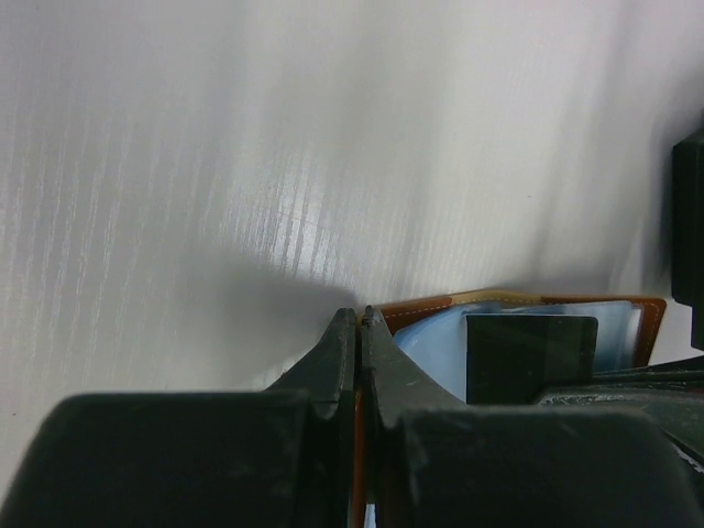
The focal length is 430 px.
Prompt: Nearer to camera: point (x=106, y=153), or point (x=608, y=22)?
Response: point (x=106, y=153)

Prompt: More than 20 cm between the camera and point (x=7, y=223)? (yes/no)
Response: no

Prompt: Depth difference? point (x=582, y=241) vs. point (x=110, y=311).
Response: 9 cm

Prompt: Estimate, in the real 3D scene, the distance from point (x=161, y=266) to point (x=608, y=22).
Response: 20 cm

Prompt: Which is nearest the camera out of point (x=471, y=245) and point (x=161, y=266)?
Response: point (x=161, y=266)

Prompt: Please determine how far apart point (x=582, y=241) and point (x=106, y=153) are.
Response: 20 cm

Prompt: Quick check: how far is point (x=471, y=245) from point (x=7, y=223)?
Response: 15 cm

